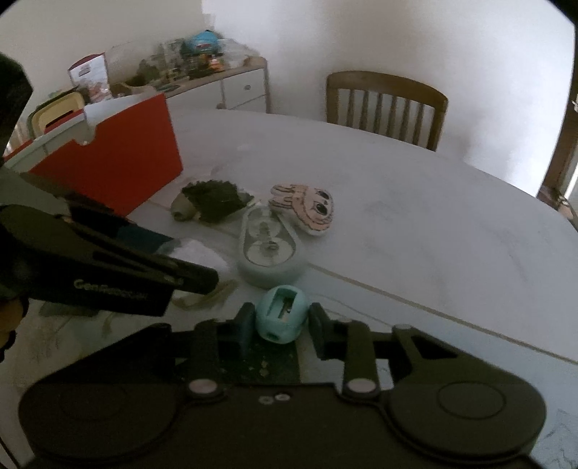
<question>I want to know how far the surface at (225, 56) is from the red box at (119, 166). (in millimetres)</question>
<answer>967mm</answer>
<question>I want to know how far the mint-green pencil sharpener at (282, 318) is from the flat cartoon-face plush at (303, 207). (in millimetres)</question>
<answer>104mm</answer>
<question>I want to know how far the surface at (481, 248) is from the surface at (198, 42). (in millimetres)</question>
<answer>1270mm</answer>
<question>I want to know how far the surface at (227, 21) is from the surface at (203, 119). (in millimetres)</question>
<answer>908mm</answer>
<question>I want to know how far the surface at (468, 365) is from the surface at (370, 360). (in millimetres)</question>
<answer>30mm</answer>
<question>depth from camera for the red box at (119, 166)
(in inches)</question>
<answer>9.3in</answer>
